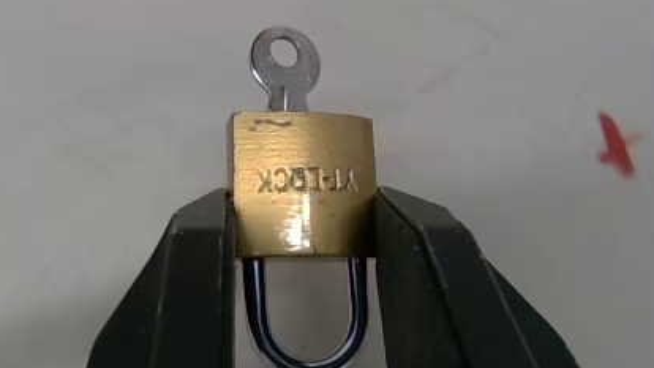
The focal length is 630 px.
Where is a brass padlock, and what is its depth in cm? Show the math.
Location: (300, 165)
Edges: (234, 202), (372, 202)
Apparent span = 372 - 234 = 138 px
Actual span ≈ 2.2 cm
Distance from the camera = focal length * actual span / apparent span = 630 * 2.2 / 138 = 10.0 cm
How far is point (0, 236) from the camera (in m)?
0.132
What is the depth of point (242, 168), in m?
0.103
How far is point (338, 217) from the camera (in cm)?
9.6
